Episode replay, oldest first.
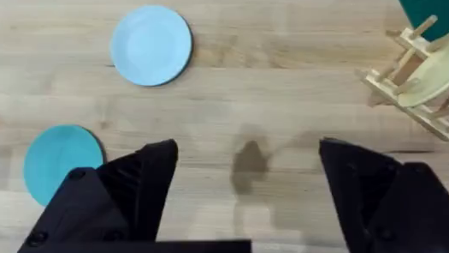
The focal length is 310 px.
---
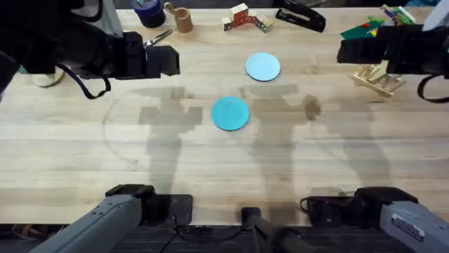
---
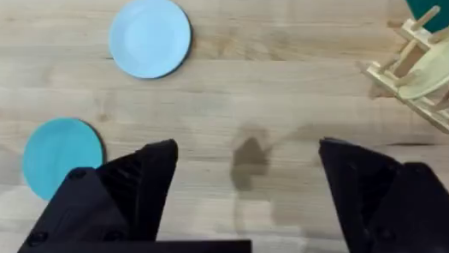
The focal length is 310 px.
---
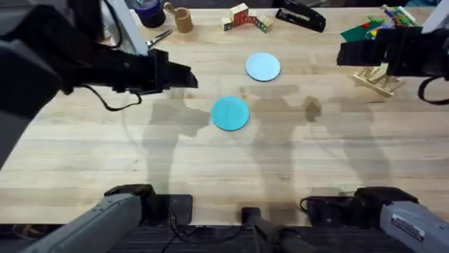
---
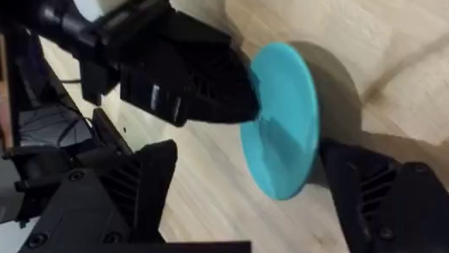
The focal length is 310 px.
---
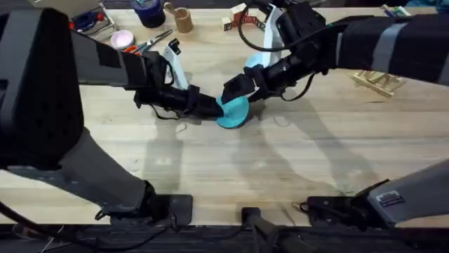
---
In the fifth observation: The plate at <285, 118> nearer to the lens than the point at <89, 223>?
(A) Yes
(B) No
B
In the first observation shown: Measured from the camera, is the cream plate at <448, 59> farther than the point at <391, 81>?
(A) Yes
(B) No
B
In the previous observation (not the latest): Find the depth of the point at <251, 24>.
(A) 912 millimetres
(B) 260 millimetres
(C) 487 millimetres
B
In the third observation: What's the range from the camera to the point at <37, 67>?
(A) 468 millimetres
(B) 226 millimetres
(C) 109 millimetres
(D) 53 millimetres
A
